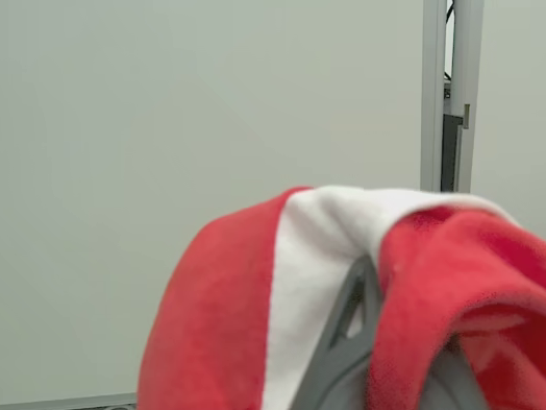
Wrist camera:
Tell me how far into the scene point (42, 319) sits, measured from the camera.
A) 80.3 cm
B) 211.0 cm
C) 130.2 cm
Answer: A)
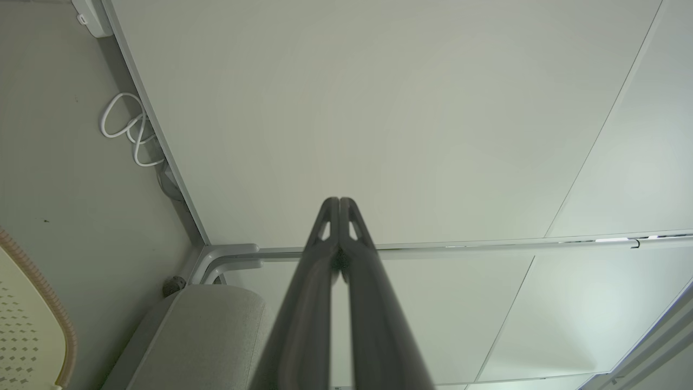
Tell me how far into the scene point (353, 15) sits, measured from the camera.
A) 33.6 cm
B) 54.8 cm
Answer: B)
